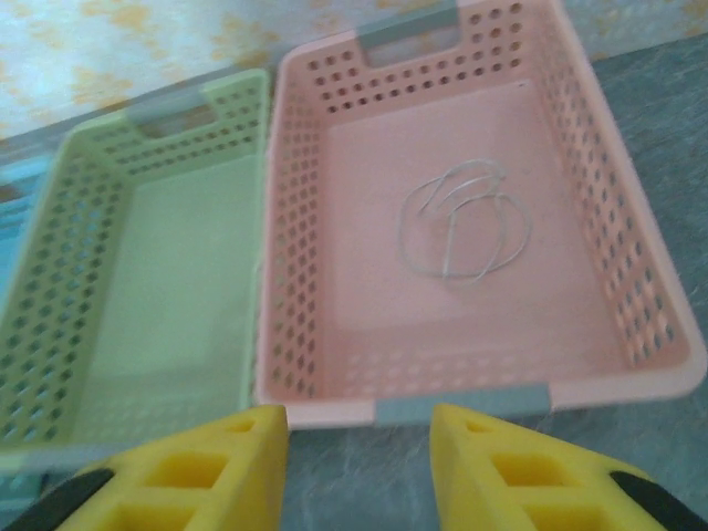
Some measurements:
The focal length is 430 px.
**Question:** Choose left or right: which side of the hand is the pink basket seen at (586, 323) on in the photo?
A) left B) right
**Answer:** B

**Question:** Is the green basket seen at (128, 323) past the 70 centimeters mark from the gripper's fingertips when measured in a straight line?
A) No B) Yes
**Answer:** A

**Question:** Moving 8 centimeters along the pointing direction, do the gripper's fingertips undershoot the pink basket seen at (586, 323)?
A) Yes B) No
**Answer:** A

